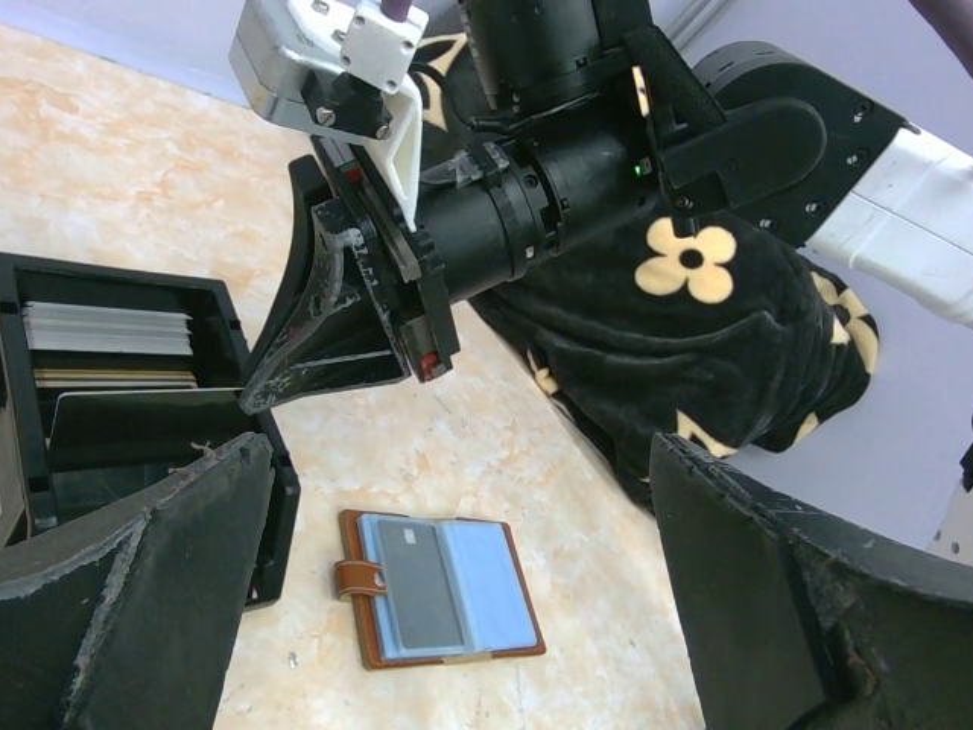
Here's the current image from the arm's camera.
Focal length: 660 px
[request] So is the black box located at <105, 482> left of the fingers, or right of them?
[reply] left
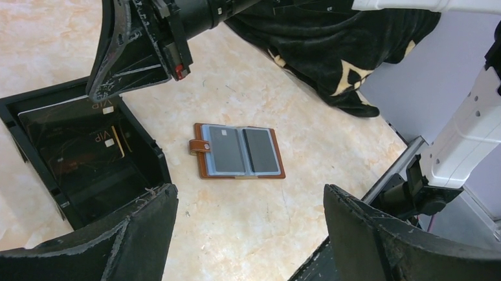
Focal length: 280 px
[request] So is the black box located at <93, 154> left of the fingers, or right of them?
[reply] left
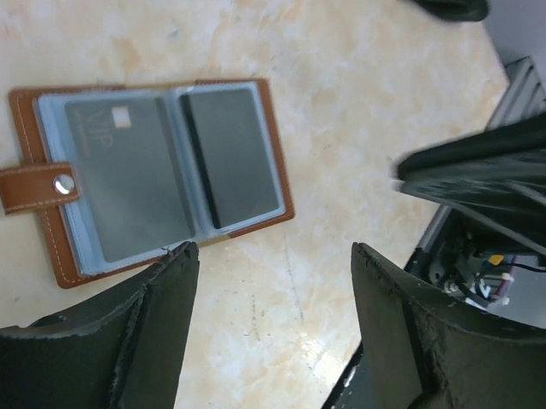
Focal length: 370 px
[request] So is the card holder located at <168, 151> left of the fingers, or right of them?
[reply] left
